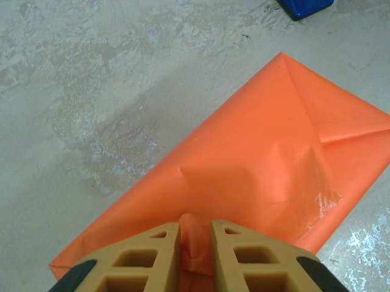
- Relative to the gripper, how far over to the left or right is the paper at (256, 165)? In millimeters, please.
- 24 millimeters right.
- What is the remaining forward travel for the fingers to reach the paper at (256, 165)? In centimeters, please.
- 1 centimeter.
